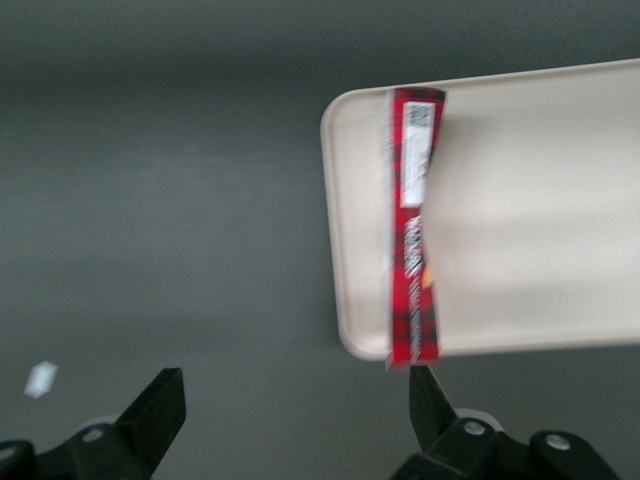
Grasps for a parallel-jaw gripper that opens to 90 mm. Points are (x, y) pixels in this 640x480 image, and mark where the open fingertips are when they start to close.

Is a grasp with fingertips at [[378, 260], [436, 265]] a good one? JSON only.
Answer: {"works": true}

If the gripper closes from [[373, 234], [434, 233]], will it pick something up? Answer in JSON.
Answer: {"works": true}

